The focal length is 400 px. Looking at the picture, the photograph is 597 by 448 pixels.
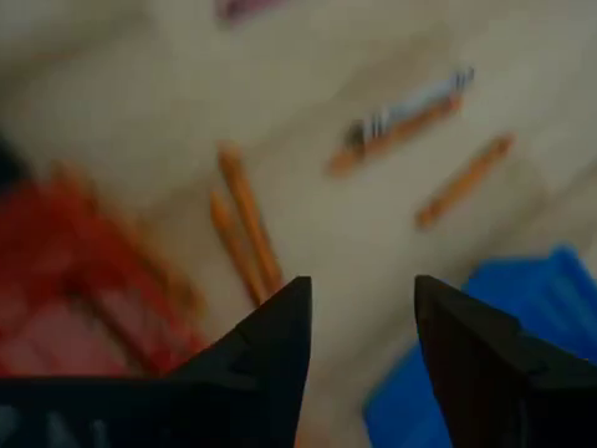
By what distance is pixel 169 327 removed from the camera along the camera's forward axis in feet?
0.655

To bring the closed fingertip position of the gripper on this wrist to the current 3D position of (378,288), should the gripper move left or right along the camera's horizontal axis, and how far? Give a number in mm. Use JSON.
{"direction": "right", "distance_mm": 28}

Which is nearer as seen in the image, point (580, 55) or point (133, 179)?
point (133, 179)

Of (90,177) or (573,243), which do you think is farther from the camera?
(573,243)

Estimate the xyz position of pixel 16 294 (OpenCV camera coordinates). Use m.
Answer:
(-0.122, 0.031, 0.184)

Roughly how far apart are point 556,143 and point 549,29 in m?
0.074

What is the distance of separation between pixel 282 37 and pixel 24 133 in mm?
127

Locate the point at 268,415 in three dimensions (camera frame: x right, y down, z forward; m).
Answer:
(-0.004, 0.028, 0.059)

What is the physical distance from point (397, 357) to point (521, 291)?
8.5cm

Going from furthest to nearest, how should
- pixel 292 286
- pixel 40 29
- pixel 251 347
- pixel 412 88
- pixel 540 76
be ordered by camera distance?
1. pixel 540 76
2. pixel 412 88
3. pixel 40 29
4. pixel 292 286
5. pixel 251 347

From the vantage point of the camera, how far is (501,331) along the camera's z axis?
0.069m

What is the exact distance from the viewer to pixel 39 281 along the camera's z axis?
185mm

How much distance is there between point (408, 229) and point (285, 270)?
0.077 metres

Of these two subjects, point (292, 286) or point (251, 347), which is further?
point (292, 286)

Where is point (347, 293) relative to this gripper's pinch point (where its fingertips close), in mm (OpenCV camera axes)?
(9, 19, 121)

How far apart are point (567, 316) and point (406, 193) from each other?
13.0 centimetres

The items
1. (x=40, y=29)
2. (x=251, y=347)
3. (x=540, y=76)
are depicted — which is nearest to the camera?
(x=251, y=347)

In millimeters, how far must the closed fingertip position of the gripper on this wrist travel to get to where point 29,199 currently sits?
112

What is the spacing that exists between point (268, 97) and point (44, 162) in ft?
0.348

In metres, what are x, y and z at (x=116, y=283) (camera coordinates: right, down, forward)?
(-0.084, 0.027, 0.194)

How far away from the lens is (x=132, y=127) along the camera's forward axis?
0.195 m

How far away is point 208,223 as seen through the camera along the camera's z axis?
0.206 m

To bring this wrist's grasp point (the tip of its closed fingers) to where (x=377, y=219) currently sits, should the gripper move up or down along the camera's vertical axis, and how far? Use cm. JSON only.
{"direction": "up", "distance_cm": 2.3}

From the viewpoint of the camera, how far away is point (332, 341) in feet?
0.751

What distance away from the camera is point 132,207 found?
0.647 ft

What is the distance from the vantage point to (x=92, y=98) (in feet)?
0.623

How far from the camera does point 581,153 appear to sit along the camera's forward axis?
26.3cm
